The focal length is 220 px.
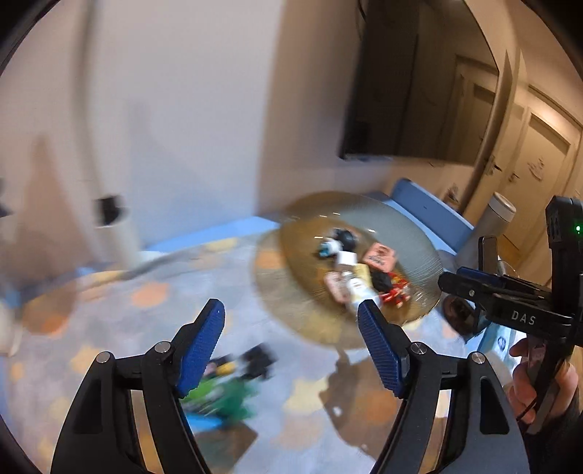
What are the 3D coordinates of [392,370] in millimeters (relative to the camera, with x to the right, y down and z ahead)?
(39, 48, 68)

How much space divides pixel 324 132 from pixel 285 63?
163 millimetres

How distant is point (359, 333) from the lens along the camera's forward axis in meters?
0.27

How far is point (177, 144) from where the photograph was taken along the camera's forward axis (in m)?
0.27

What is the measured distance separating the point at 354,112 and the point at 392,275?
26.4 cm

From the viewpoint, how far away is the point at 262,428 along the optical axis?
173 mm

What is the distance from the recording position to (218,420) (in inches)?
6.15

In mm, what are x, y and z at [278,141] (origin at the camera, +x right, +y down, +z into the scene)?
(-19, -177, 360)

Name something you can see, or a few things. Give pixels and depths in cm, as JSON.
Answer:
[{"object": "patterned tablecloth", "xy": [146, 299], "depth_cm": 24.3}, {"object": "blurred green toy", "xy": [226, 397], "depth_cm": 17.2}]

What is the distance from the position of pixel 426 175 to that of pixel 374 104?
628 mm

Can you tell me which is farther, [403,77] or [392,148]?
[392,148]

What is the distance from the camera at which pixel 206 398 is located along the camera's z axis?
177 millimetres

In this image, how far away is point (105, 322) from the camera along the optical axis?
0.666 ft

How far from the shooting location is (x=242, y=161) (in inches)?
13.84

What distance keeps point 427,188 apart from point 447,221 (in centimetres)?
45.0

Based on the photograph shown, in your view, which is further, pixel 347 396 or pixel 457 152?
pixel 457 152

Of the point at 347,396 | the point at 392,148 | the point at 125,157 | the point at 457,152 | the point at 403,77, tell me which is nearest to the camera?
the point at 347,396

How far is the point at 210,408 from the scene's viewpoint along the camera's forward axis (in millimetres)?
166
